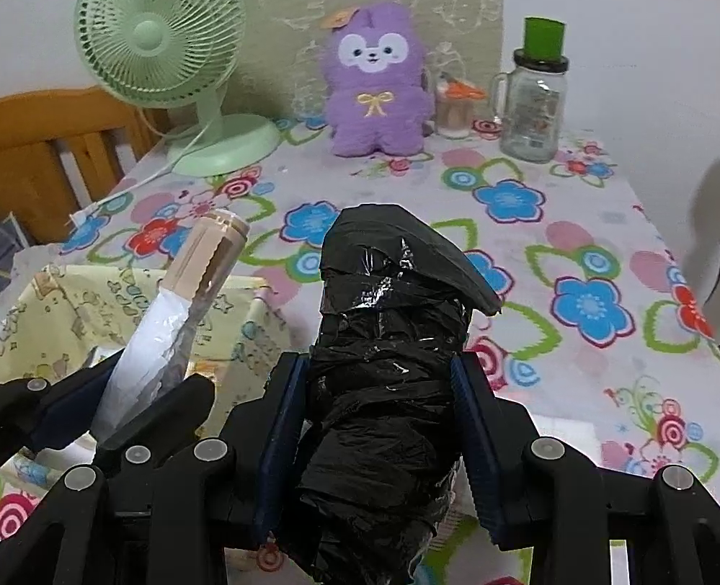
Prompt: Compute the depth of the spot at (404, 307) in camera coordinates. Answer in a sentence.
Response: It's 0.114 m away.

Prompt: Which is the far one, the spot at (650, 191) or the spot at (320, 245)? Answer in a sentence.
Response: The spot at (650, 191) is further away.

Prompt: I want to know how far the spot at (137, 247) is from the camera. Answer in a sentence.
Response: The camera is 0.455 m from the spot at (137, 247).

